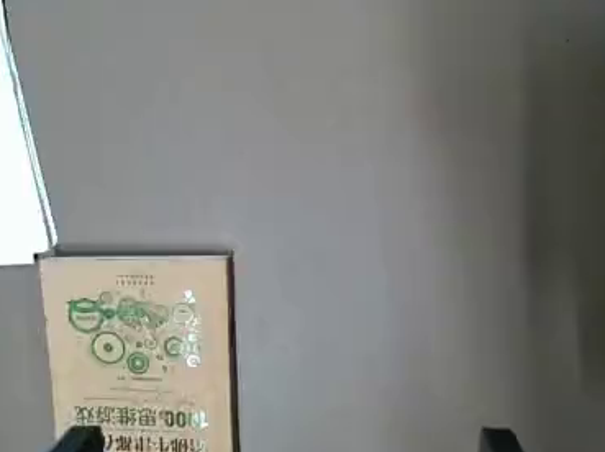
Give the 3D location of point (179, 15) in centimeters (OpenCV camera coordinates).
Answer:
(-10.7, -18.4, 56.0)

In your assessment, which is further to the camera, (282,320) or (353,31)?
(282,320)

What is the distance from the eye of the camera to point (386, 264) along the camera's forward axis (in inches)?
22.77

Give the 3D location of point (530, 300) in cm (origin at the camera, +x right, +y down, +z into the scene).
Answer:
(20.9, 6.8, 57.3)

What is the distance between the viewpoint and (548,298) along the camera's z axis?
0.57 m

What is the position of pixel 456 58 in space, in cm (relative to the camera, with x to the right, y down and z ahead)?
(13.4, -14.5, 54.6)

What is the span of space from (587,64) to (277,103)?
0.27 meters

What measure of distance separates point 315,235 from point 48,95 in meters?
0.27

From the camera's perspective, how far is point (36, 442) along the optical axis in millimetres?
633

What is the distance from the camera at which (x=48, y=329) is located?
603 mm

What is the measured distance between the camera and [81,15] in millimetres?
568

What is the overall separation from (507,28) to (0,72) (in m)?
0.45

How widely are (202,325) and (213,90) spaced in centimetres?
21.1

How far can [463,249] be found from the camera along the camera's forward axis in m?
0.57

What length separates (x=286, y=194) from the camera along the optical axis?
22.68 inches

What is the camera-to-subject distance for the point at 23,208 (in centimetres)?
59.6

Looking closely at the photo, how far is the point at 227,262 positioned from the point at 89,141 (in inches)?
6.55

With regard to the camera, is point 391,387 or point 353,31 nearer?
point 353,31

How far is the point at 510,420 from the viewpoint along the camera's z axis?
1.939 ft

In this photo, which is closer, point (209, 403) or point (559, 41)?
point (559, 41)

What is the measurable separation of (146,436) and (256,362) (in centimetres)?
12.7
